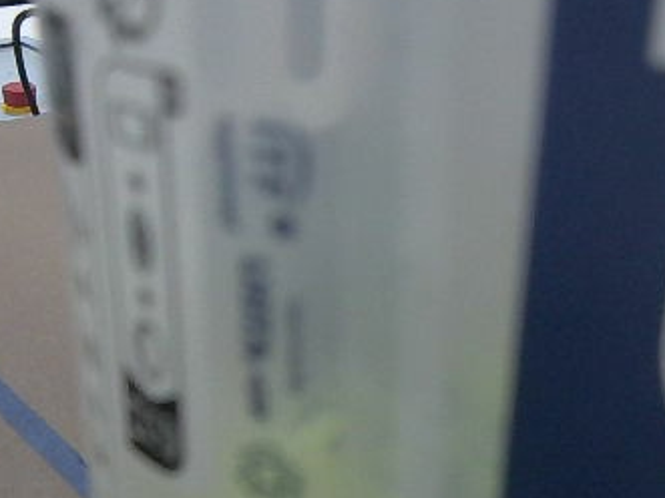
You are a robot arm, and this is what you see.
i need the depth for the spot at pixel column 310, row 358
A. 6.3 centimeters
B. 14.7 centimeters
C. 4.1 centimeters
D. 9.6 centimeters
D
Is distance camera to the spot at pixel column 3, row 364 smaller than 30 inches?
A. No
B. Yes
B
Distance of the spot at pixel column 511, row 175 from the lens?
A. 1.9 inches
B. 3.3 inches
B
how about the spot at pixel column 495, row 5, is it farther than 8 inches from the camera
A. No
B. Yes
A
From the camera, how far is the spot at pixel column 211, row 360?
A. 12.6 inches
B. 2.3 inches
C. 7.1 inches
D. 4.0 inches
D
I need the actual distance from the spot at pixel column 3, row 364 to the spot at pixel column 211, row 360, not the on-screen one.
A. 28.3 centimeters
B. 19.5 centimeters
A
